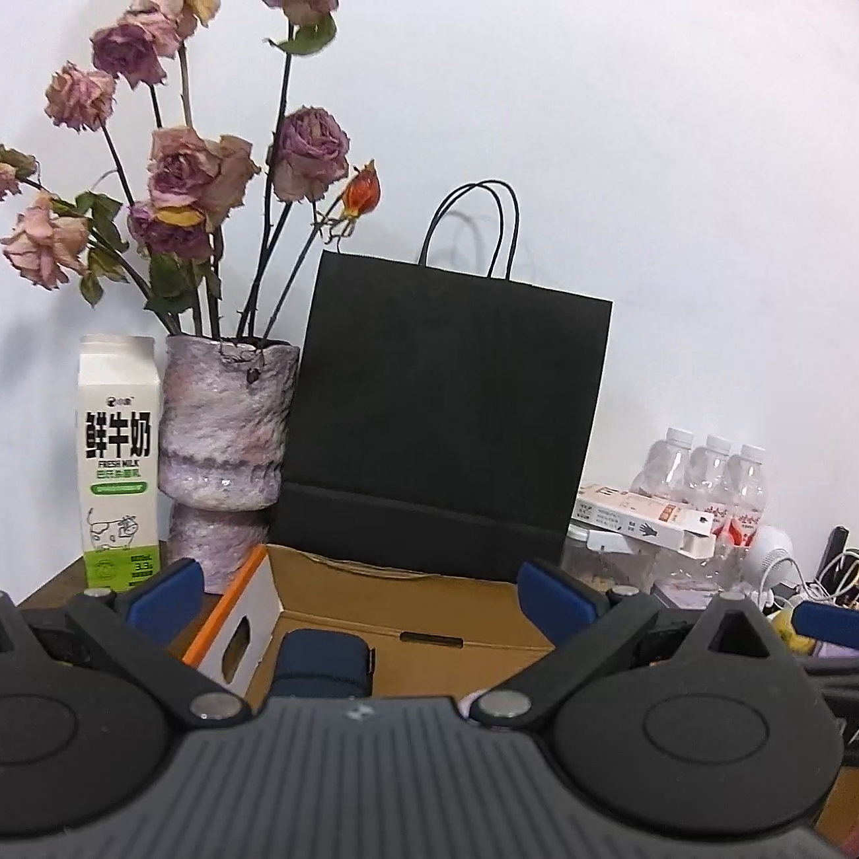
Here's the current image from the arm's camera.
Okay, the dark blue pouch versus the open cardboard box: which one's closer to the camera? The dark blue pouch
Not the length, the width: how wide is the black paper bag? 25.1 cm
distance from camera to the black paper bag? 40.3 cm
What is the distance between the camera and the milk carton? 38.4 cm
